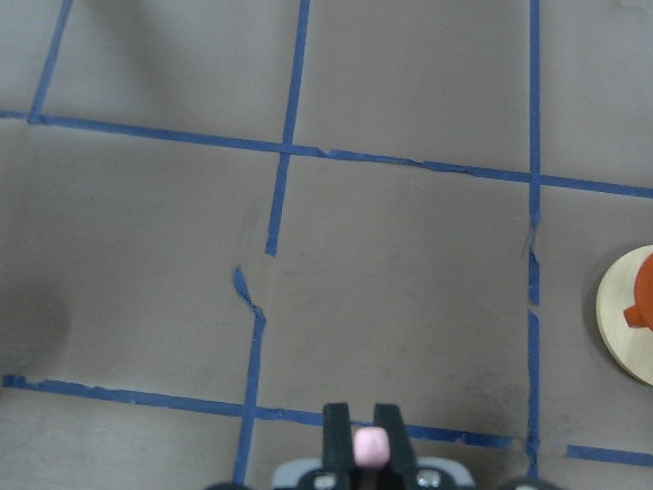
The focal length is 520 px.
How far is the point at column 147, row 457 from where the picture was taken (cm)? I'd say 42 cm.
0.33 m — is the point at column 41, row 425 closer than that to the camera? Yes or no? no
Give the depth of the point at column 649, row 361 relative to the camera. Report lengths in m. Depth: 0.44 m.
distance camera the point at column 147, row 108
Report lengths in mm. 501 mm from the camera.
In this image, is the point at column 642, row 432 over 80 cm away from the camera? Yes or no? no
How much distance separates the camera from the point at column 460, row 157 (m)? It's roughly 0.50 m from the lens.
